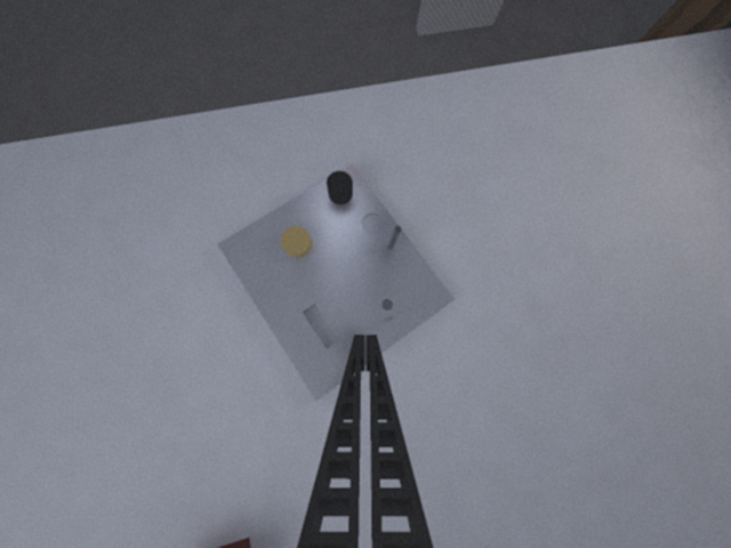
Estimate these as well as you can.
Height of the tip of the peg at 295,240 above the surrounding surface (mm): 11
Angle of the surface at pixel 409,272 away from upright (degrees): 90
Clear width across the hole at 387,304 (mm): 12
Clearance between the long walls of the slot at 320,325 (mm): 16
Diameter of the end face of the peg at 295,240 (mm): 32
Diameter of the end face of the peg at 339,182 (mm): 28
